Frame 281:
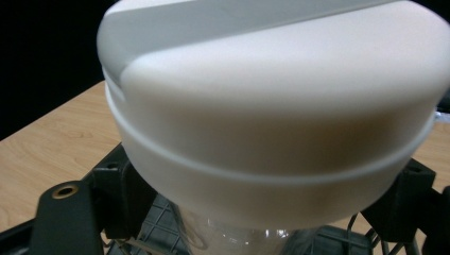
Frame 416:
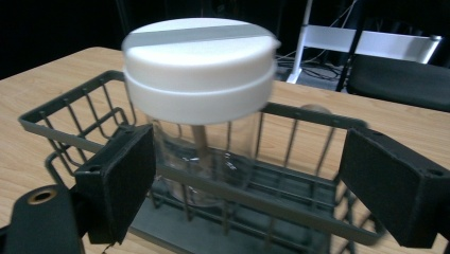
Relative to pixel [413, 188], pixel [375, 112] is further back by 29 cm.
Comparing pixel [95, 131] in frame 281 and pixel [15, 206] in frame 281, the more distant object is pixel [95, 131] in frame 281.
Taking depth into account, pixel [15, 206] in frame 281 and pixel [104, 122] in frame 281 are 18 cm apart.
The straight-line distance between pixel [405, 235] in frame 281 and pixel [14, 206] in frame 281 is 41 cm.
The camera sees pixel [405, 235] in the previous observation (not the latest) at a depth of 7 cm.
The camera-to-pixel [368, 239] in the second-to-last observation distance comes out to 19 cm.
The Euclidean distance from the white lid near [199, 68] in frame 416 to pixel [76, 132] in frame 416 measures 28 cm.
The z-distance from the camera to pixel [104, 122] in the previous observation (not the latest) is 44 cm.
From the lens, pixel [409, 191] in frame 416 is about 6 cm away.
